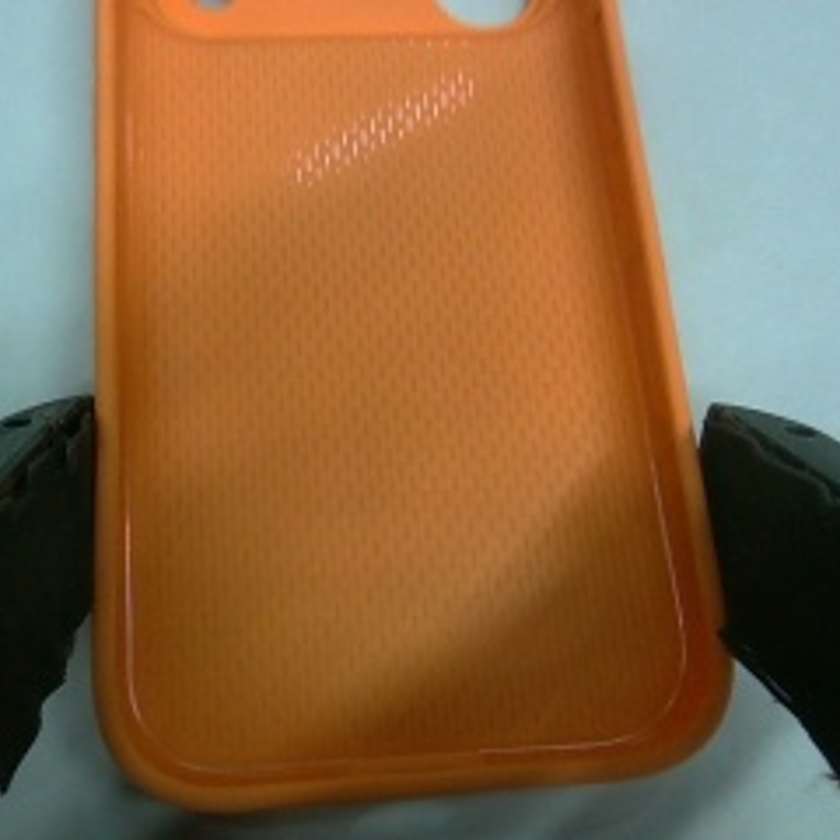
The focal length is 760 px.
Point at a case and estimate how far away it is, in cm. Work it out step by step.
Pixel: (390, 351)
Edge pixels: (99, 406), (687, 406)
Apparent span = 687 - 99 = 588 px
Real span ≈ 7.2 cm
Depth = focal length * real span / apparent span = 760 * 7.2 / 588 = 9.3 cm
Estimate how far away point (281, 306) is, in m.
0.100
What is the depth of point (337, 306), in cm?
10.0
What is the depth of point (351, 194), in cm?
10.3
